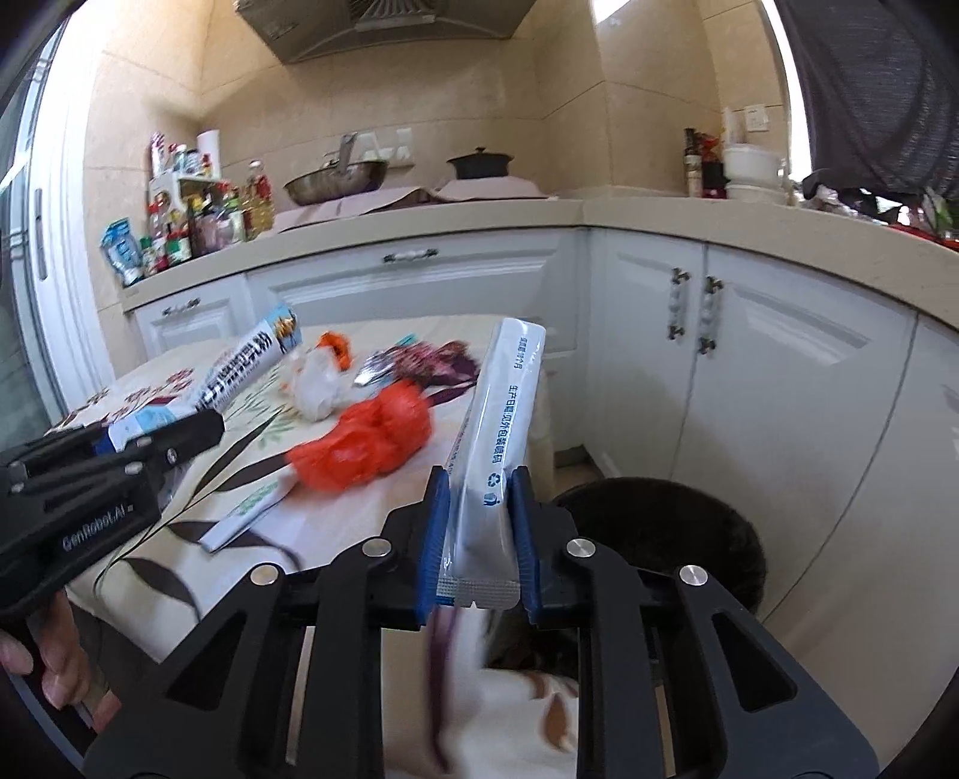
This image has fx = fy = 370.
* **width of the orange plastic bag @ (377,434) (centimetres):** 4.4
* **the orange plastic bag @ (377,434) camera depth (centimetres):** 20.9
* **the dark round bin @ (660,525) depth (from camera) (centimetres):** 42.5
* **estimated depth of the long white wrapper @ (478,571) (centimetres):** 10.3
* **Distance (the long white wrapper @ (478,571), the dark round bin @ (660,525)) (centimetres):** 42.1
